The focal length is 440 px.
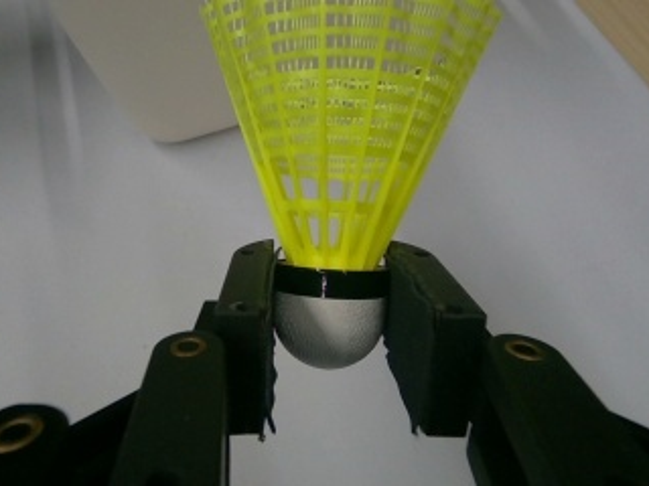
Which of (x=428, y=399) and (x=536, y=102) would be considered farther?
(x=536, y=102)

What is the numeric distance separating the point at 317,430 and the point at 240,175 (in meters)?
0.167

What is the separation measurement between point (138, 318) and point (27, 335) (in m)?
0.070

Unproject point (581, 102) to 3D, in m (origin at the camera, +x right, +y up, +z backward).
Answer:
(0.175, 0.097, -0.318)

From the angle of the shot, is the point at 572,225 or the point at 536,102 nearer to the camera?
the point at 572,225

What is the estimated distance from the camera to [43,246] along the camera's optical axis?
0.275m

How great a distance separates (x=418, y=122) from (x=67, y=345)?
0.258 metres

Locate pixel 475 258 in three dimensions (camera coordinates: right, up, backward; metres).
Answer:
(0.090, -0.009, -0.274)

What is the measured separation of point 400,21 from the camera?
0.067 m

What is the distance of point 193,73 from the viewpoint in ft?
0.793

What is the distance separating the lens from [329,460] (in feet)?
0.754

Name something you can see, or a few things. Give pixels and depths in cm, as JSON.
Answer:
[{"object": "silver-grey cap", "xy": [329, 327], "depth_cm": 8.3}]

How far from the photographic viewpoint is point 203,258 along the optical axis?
0.893 feet

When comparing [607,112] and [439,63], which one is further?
[607,112]

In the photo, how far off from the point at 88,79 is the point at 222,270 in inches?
7.74

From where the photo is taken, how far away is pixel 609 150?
0.303 metres

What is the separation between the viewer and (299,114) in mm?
70

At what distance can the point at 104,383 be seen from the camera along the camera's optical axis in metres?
0.243
